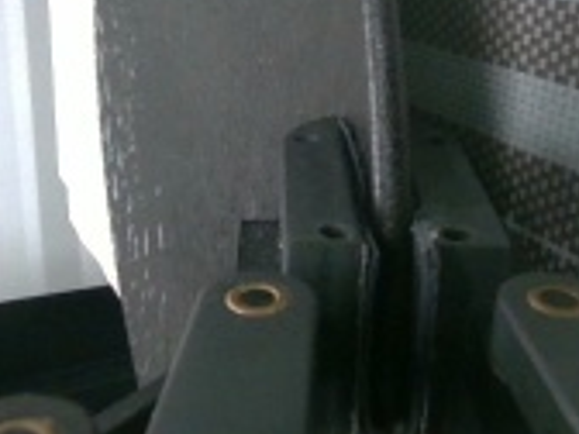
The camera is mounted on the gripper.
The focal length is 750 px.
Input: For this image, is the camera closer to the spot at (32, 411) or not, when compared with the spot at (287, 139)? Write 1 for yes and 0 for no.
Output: 1
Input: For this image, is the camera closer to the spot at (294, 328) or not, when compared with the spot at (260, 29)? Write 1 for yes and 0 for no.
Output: 1
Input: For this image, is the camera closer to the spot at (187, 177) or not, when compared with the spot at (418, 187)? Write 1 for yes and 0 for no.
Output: 0
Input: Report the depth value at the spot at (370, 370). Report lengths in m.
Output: 0.084 m.
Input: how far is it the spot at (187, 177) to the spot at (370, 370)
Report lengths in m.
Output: 0.134 m.
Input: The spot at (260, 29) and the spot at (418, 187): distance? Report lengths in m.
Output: 0.083 m.
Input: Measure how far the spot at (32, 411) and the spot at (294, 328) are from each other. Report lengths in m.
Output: 0.023 m.
